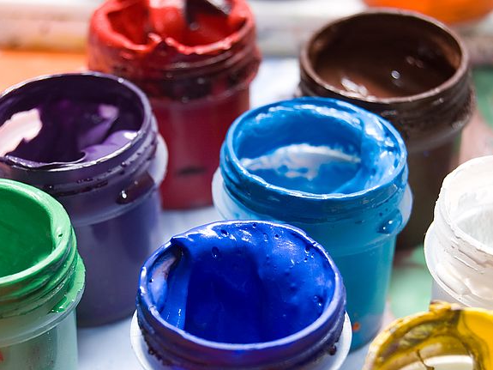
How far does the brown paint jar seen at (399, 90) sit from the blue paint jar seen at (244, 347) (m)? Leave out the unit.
0.104

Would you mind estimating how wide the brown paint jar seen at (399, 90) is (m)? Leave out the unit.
0.032

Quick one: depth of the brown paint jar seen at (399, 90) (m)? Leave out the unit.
0.302

